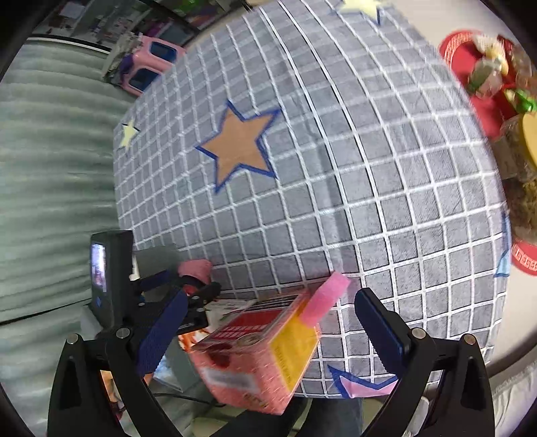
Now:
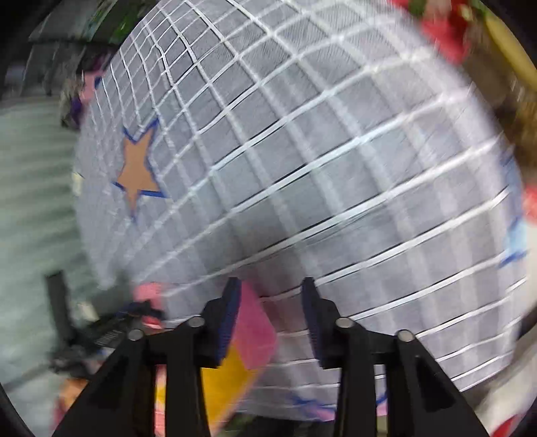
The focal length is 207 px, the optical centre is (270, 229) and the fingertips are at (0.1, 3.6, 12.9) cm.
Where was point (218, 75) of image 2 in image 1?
[351, 103]
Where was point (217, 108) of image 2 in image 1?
[347, 127]
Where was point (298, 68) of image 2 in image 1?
[410, 126]
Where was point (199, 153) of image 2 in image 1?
[325, 154]
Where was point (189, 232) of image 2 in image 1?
[290, 212]
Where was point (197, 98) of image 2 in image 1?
[330, 112]
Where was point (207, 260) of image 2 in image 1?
[302, 238]
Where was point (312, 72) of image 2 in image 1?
[417, 133]
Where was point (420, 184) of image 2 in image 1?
[460, 218]
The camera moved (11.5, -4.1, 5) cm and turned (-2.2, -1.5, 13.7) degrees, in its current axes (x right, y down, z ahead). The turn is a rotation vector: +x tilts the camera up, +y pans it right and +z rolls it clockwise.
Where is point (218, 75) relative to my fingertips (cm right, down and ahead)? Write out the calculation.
In image 1: (351, 103)
Lens distortion: too large to triangulate
Depth by eye ≈ 15.2 cm
Right of the camera ≈ -5.0 cm
Down from the camera ≈ -14.6 cm
From the fingertips = (right, down, depth) - fingertips = (-5.0, -14.6, 15.2) - (0.1, 3.6, 12.9) = (-5.1, -18.2, 2.3) cm
Is that point where the fingertips would close? no
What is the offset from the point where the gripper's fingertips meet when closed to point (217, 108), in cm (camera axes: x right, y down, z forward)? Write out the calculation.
In image 1: (347, 127)
Lens distortion: too large to triangulate
Depth by eye ≈ 16.1 cm
Right of the camera ≈ -4.8 cm
Down from the camera ≈ -11.0 cm
From the fingertips = (right, down, depth) - fingertips = (-4.8, -11.0, 16.1) - (0.1, 3.6, 12.9) = (-4.9, -14.6, 3.2) cm
Is that point where the fingertips would close? no
